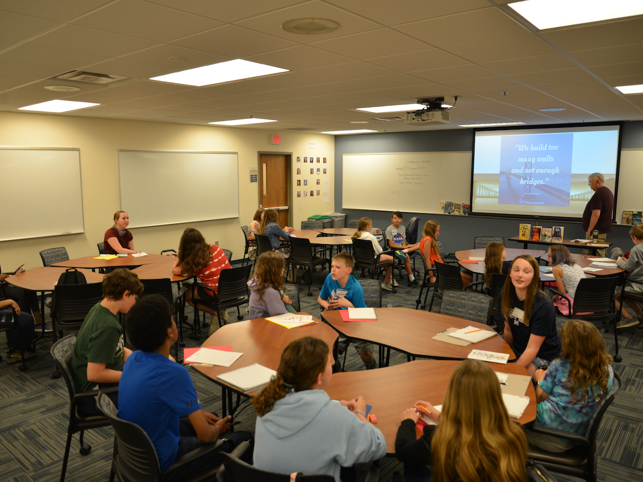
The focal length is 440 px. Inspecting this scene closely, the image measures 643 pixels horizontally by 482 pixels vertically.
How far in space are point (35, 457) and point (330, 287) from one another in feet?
8.08

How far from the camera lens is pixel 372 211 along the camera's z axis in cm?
1139

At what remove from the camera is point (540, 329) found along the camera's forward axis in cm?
287

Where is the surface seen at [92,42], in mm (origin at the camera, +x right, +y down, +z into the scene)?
(-1525, -1322, 2888)

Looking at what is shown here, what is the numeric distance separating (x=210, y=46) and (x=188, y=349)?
208cm

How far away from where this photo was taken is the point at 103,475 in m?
2.78

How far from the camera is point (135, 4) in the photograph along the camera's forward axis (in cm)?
223

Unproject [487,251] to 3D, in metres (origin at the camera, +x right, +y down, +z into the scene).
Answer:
(1.82, 0.12, 4.81)

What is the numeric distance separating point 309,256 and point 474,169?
15.6 ft

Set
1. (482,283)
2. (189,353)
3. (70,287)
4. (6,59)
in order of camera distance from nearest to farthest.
(189,353) < (6,59) < (70,287) < (482,283)

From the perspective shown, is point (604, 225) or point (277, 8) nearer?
point (277, 8)

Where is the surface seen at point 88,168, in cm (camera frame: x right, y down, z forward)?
(-384, -120, 714)

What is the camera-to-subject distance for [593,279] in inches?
174

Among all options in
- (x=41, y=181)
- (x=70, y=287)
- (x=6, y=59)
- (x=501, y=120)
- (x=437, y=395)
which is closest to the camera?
(x=437, y=395)

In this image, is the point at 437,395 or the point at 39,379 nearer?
the point at 437,395

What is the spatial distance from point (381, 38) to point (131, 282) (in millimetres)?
2245

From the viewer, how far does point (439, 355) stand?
2.74 meters

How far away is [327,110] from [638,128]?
5.75m

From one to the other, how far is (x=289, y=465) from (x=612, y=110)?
7.11m

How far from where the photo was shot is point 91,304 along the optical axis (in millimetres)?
4082

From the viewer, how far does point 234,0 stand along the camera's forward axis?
87.0 inches

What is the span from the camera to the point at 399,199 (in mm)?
10873
